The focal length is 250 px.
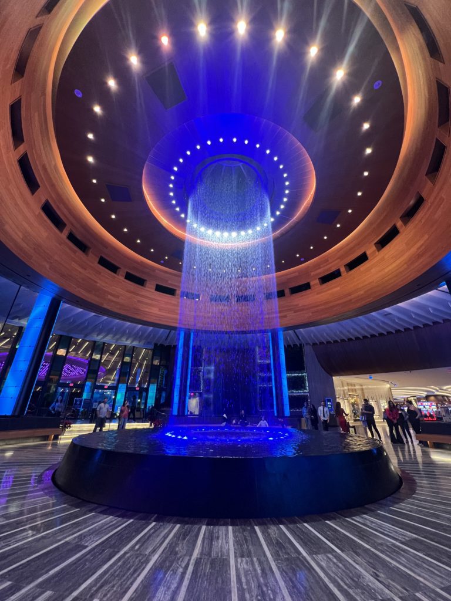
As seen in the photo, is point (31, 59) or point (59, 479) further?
point (31, 59)

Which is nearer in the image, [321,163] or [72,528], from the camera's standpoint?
[72,528]

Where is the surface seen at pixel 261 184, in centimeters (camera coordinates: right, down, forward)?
(169, -552, 1185)

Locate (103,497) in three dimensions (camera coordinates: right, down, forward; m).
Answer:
(-1.64, 2.63, 3.32)

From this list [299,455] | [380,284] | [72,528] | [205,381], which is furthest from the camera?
[205,381]

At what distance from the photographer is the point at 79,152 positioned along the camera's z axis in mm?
9273

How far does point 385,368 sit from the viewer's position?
1856 cm

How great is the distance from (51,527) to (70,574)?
101cm

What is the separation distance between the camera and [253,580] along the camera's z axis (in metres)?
1.87

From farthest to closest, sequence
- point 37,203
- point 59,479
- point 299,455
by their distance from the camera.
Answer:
point 37,203
point 59,479
point 299,455

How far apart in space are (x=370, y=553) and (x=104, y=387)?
21.0 m

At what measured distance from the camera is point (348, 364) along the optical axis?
19.5 metres

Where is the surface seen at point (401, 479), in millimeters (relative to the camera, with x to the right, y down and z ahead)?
(3131, 3183, 4430)

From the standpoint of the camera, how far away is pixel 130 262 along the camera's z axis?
14859mm

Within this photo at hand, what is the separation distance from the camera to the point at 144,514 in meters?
3.05

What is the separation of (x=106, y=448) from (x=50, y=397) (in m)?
17.3

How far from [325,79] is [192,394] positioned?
61.5ft

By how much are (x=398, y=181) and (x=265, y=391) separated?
14735 mm

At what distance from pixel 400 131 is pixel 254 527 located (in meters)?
11.5

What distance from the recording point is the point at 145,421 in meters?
19.0

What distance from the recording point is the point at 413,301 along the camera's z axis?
1330 centimetres

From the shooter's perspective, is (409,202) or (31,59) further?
(409,202)

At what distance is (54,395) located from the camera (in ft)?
56.6
